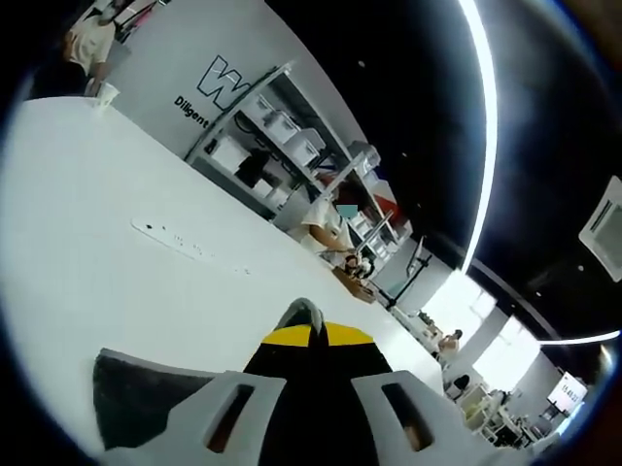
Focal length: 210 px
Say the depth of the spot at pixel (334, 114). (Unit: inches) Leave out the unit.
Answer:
105.6
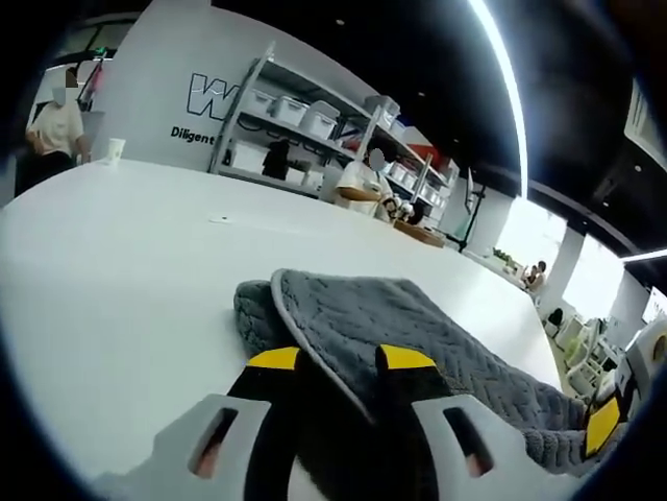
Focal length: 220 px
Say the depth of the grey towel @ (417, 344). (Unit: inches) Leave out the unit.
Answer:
6.7
